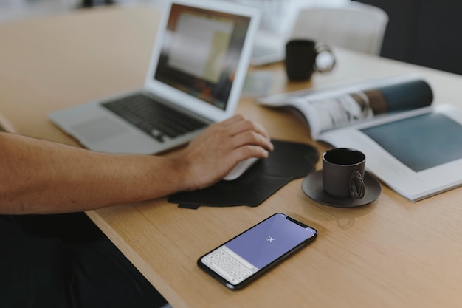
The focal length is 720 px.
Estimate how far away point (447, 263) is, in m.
0.827
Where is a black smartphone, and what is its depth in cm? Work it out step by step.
Pixel: (256, 250)
Edge pixels: (209, 273), (308, 226)
Apparent size = sqrt((308 - 209)**2 + (273 - 226)**2) = 110 px
Real size ~ 13.0 cm
Distance = focal length * real size / apparent size = 720 * 13.0 / 110 = 85.1 cm
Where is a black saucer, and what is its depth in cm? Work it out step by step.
Pixel: (339, 202)
Edge pixels: (302, 188), (379, 194)
Apparent size = sqrt((379 - 302)**2 + (194 - 188)**2) = 77 px
Real size ~ 10.3 cm
Distance = focal length * real size / apparent size = 720 * 10.3 / 77 = 96.3 cm
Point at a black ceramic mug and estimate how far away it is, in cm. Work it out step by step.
Pixel: (344, 173)
Edge pixels: (339, 148), (349, 197)
Apparent size = sqrt((349 - 339)**2 + (197 - 148)**2) = 50 px
Real size ~ 6.4 cm
Distance = focal length * real size / apparent size = 720 * 6.4 / 50 = 92.2 cm
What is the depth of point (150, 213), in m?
0.935
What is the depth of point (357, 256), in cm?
84.3
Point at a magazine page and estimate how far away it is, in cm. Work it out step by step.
Pixel: (356, 103)
Edge pixels: (260, 103), (431, 92)
Apparent size = sqrt((431 - 260)**2 + (103 - 92)**2) = 171 px
Real size ~ 27.0 cm
Distance = focal length * real size / apparent size = 720 * 27.0 / 171 = 113.7 cm
